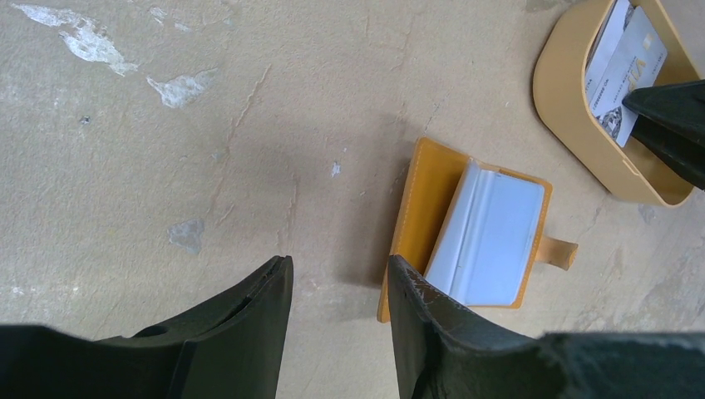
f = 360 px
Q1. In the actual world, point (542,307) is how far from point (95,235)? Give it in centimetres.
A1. It comes to 32.4 cm.

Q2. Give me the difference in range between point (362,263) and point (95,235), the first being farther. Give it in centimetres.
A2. 6.3 cm.

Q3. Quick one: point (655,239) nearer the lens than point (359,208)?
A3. No.

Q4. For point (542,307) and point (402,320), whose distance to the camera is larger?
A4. Point (542,307) is more distant.

